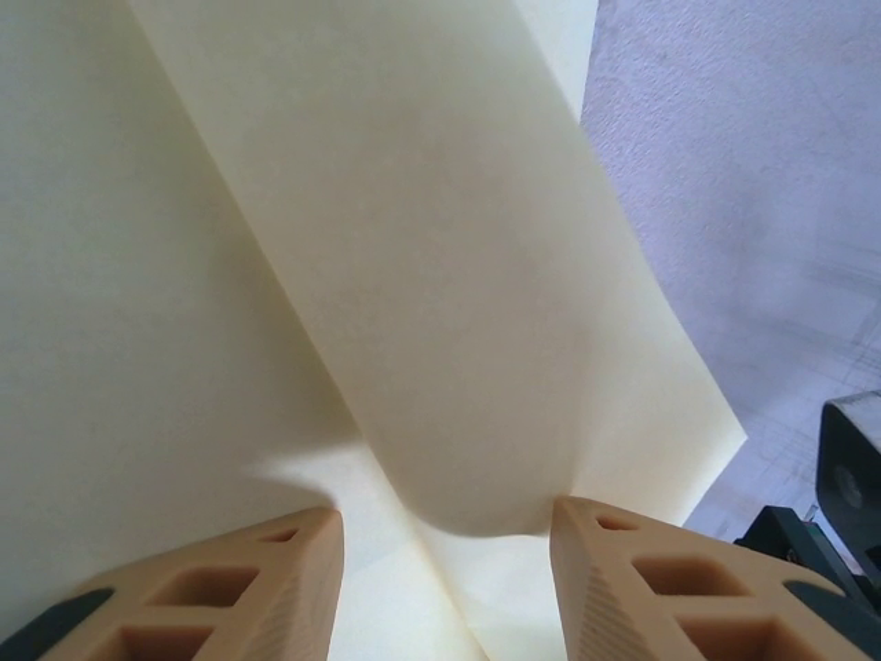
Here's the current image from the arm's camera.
The up/down move of the end effector in its own frame that lines it up with the paper seen at (413, 276) is 4.4 cm up.
Taken left-right from the claw, the paper seen at (413, 276) is located 0.4 cm to the left.
